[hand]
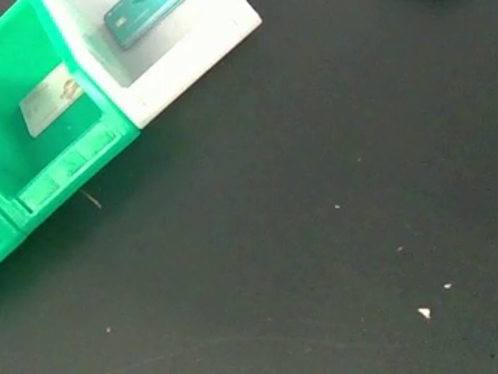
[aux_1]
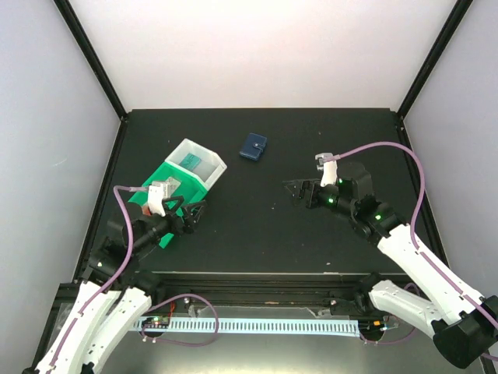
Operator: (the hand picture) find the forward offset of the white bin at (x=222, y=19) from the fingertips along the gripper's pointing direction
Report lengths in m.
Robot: About 0.355 metres along the axis.
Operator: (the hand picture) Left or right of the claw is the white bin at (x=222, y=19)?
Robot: Easy: right.
